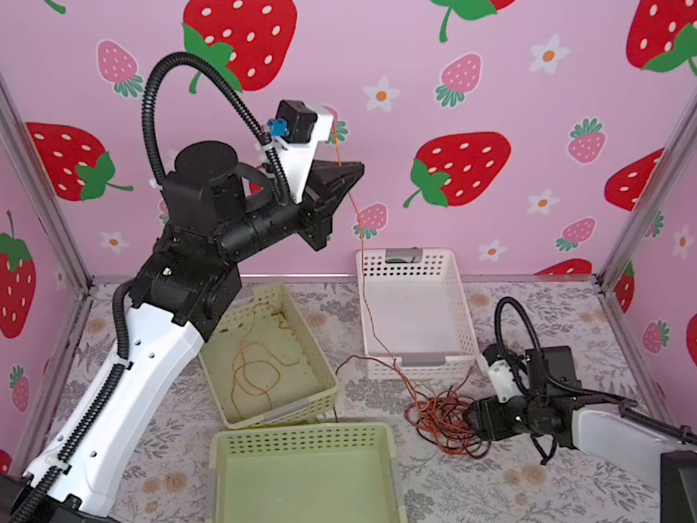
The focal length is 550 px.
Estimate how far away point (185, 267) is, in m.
0.517
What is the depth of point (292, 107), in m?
0.505
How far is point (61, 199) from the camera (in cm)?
109.5
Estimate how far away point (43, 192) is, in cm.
105.4
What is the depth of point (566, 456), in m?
0.962
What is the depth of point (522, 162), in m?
1.063
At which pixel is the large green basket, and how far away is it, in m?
(281, 496), 0.917 m
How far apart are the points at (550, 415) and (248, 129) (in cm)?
51.4
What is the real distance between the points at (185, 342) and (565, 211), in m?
0.941
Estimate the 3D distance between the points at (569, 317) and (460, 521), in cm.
53.3
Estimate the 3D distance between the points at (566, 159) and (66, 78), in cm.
91.0
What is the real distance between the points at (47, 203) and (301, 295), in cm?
53.6
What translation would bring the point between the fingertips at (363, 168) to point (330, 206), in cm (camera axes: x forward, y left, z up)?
-6.6, 3.8, -5.8
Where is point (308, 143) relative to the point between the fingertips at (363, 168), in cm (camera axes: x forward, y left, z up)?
-9.4, 6.1, -0.4
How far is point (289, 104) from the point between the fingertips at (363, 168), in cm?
14.2
